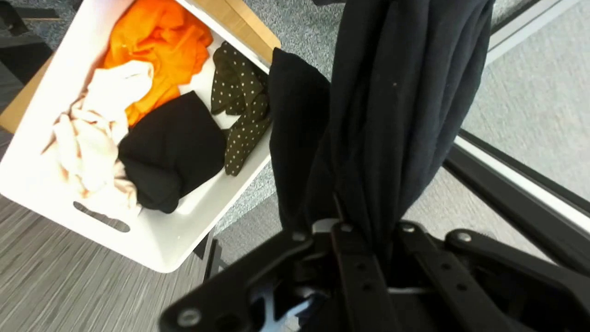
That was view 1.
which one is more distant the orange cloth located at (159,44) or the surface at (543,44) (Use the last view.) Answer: The surface at (543,44).
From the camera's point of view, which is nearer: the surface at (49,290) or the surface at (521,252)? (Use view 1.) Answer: The surface at (521,252).
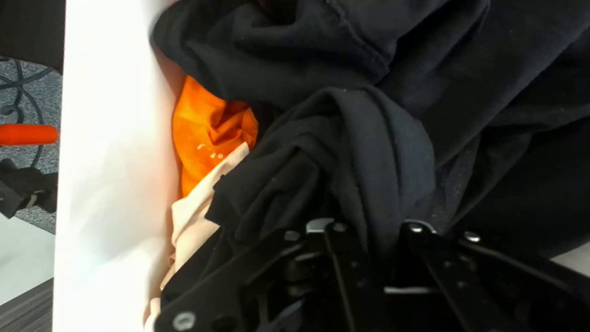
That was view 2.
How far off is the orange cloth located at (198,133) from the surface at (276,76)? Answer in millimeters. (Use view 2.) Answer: 120 millimeters.
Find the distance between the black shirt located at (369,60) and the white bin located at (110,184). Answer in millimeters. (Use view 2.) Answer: 181 millimeters.
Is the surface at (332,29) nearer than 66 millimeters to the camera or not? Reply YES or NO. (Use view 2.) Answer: NO.
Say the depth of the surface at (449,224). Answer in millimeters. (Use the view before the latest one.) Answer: 1626 millimeters.
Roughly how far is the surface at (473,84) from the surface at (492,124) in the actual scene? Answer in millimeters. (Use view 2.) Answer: 25 millimeters.
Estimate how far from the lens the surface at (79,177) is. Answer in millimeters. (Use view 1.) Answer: 543 millimeters.
